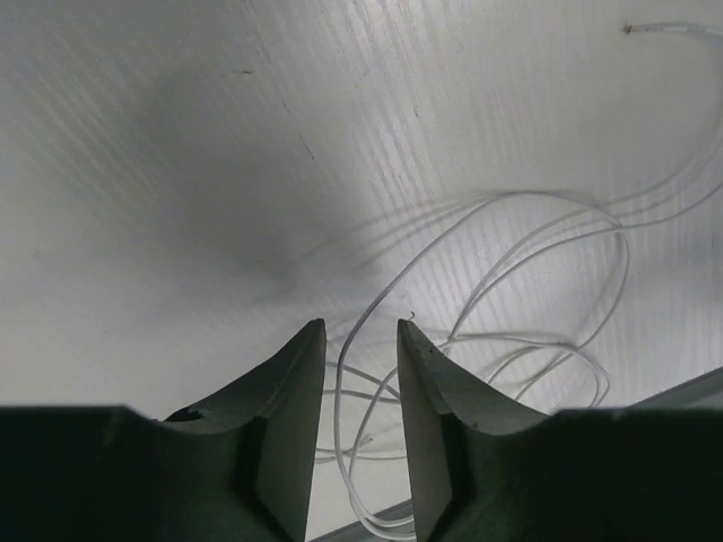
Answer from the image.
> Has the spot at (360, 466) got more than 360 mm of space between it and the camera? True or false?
False
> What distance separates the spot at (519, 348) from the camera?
Approx. 194 mm
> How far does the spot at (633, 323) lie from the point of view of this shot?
Approx. 197 mm
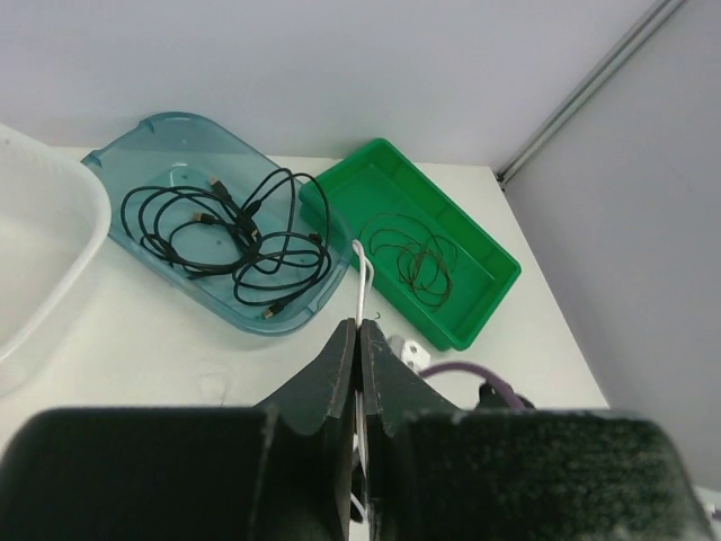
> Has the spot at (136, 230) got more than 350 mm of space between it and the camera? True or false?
True
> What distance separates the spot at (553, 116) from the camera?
Approx. 941 mm
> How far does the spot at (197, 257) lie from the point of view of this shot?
Approx. 657 mm
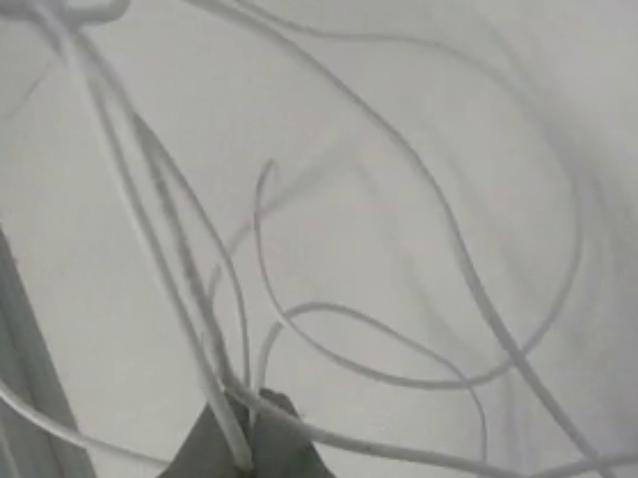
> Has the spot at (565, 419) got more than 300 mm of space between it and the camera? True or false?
False
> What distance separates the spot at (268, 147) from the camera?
Approx. 274 mm
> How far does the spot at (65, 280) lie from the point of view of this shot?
Approx. 325 mm
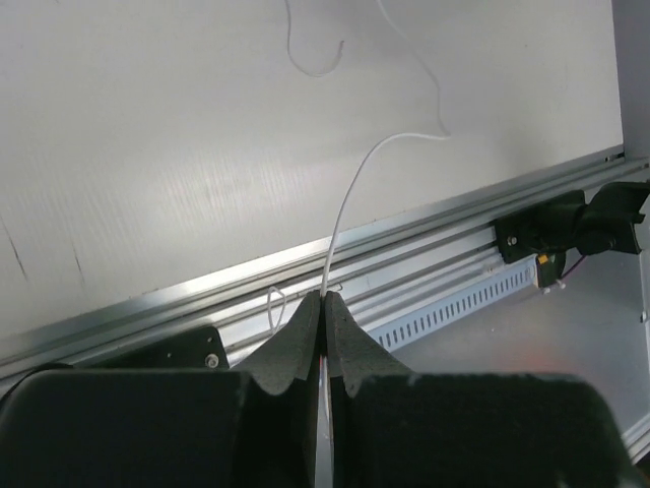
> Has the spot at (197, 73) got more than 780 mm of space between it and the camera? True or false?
False
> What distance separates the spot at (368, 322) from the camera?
Approx. 496 mm
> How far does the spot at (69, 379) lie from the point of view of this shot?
Approx. 34 mm
